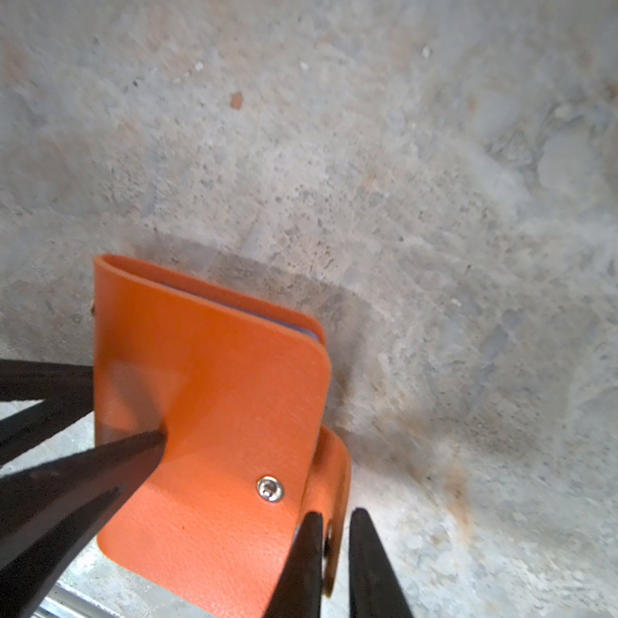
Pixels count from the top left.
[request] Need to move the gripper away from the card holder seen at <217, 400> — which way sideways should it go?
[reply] Right.
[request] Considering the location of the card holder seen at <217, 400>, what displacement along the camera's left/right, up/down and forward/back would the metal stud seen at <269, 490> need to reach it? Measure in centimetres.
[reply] 1.4 centimeters to the left, 2.5 centimeters up, 0.5 centimeters back.
